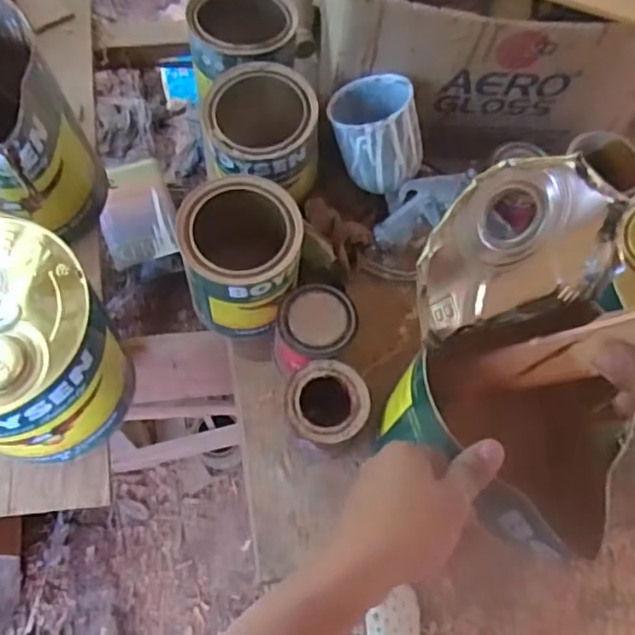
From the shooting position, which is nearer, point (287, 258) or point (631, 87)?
point (287, 258)

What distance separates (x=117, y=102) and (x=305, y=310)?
3.834 ft

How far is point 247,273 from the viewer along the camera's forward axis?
517mm

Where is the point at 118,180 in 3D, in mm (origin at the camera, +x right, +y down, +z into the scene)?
(-419, -287, 1319)

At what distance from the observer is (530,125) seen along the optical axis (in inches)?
26.15

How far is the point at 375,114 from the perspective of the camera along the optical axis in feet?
2.055

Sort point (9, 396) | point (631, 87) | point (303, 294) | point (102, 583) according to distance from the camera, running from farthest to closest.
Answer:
point (102, 583) > point (631, 87) > point (303, 294) > point (9, 396)

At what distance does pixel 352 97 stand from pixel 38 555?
3.658ft

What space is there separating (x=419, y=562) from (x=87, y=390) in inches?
12.25

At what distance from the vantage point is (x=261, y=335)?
2.012 ft

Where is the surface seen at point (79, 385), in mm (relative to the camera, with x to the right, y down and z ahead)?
(-188, 54, 490)

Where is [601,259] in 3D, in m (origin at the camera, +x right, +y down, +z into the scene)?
(0.188, -0.038, 0.416)

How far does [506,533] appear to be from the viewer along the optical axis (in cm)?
42.0

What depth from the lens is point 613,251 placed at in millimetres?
412

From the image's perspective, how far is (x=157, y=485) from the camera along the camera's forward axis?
124.1 cm

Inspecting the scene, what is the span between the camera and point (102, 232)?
1319 millimetres

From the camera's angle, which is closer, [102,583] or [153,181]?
[102,583]

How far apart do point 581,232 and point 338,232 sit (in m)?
0.242

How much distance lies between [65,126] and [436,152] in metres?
0.394

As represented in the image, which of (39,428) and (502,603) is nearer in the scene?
(39,428)

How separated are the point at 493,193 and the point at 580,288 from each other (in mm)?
109

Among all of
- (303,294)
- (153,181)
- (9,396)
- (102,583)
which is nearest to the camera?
(9,396)

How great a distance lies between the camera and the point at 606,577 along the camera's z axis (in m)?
1.264
